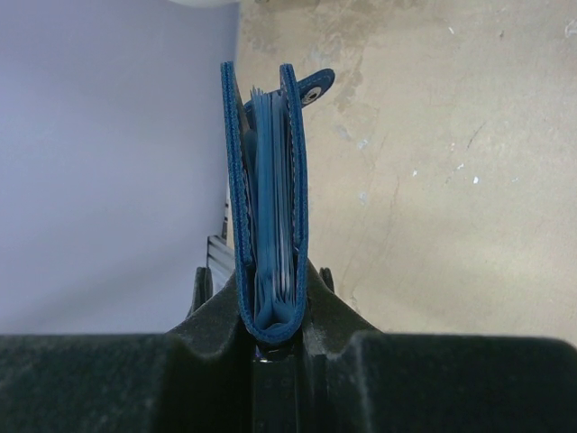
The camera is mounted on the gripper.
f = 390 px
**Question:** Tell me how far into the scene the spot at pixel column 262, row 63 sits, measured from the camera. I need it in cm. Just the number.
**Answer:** 66.2

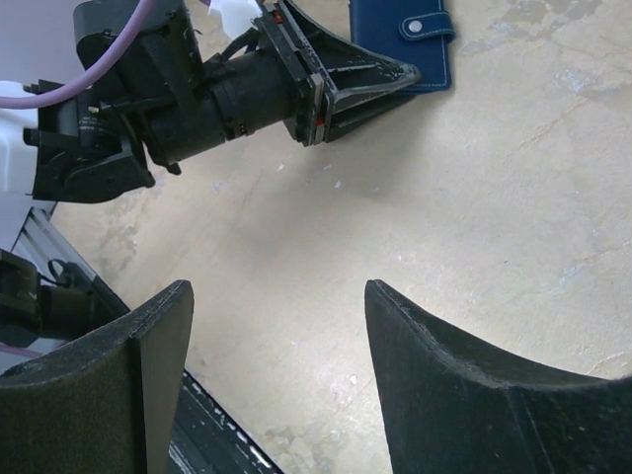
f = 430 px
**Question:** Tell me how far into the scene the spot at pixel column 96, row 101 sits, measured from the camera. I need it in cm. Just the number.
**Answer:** 26.5

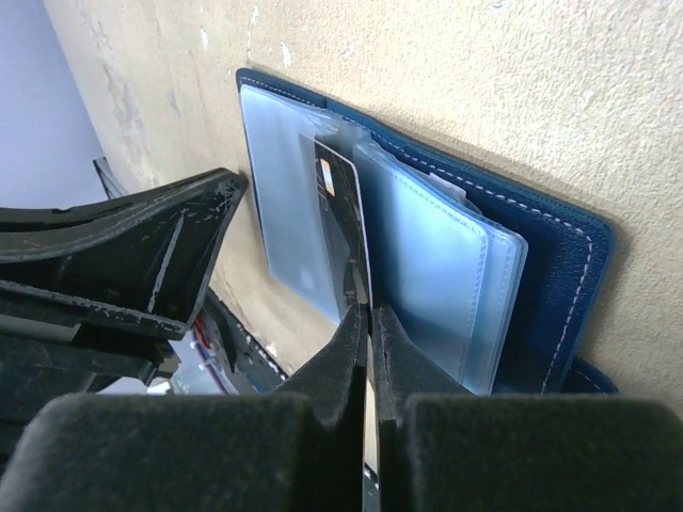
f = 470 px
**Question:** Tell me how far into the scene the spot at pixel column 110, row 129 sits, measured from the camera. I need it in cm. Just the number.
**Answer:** 49.4

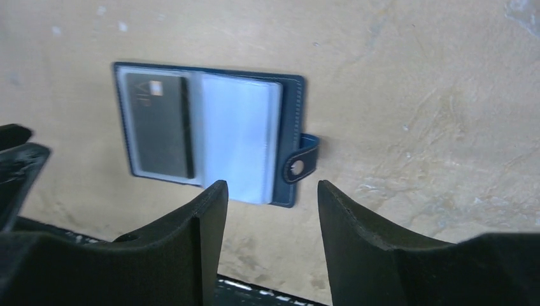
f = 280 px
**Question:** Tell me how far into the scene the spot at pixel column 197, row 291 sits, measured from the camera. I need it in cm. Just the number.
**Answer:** 9.1

